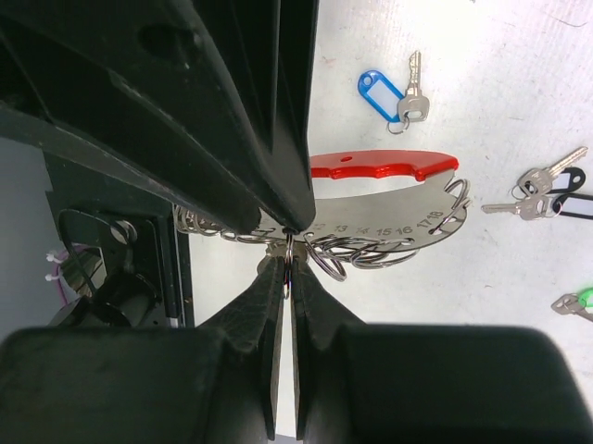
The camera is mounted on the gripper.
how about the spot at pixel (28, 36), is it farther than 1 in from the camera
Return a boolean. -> True
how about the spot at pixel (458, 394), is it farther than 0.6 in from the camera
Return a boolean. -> True
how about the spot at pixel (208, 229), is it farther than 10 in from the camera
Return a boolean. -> False
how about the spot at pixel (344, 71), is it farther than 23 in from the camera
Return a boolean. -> False
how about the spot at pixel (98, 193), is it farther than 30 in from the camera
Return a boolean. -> False
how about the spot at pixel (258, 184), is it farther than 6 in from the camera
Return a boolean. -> False
